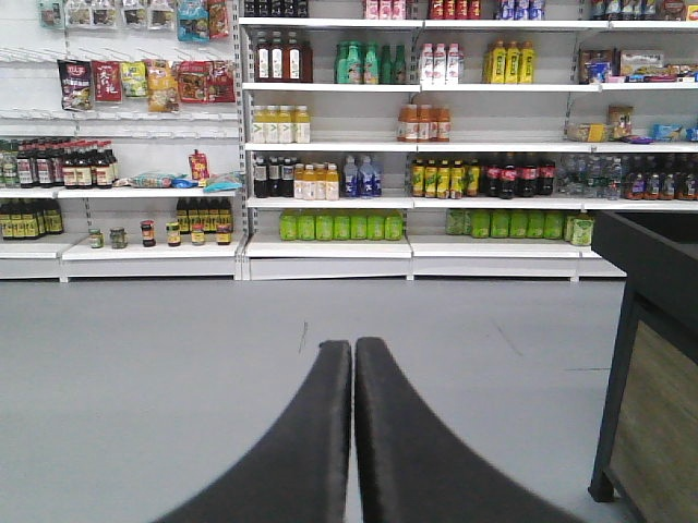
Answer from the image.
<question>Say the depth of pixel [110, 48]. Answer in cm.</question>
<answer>289.2 centimeters</answer>
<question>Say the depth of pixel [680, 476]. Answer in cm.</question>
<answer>105.9 centimeters</answer>
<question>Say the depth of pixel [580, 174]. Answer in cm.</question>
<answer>297.9 centimeters</answer>
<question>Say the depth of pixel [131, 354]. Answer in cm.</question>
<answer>210.3 centimeters</answer>
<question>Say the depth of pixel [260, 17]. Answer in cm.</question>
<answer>263.4 centimeters</answer>
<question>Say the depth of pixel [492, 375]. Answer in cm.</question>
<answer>192.9 centimeters</answer>
